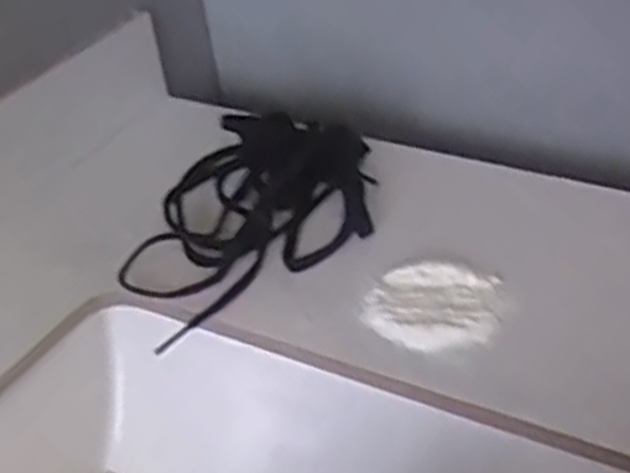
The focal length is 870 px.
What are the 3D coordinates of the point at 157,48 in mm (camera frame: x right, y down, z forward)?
(-103, -123, 577)

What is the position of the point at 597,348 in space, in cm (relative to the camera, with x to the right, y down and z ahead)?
(12.5, 4.9, 38.1)

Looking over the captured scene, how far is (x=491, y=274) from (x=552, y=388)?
0.075m

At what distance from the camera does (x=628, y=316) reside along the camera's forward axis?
0.395 metres

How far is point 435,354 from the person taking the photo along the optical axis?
1.265 ft

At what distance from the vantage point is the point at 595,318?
39.7 centimetres

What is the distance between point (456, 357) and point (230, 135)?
0.690 ft

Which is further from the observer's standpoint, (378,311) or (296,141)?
(296,141)

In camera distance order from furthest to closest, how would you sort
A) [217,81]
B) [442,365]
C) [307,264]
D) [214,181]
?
1. [217,81]
2. [214,181]
3. [307,264]
4. [442,365]

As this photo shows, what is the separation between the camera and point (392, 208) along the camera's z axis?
46.2cm

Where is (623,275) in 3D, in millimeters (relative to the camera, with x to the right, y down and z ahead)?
(148, 19, 415)

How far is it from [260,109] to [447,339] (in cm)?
32.4

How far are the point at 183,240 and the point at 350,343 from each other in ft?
0.362

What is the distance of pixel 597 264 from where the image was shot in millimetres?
421

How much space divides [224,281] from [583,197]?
0.195 meters

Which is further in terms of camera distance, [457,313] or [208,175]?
[208,175]

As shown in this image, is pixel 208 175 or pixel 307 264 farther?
pixel 208 175

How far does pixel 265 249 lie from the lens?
0.448 meters

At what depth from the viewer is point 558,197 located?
464mm

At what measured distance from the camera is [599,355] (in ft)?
1.241

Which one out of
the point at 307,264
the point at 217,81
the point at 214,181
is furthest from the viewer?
the point at 217,81

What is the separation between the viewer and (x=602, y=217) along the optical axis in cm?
44.6

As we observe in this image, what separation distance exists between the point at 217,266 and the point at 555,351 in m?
0.169
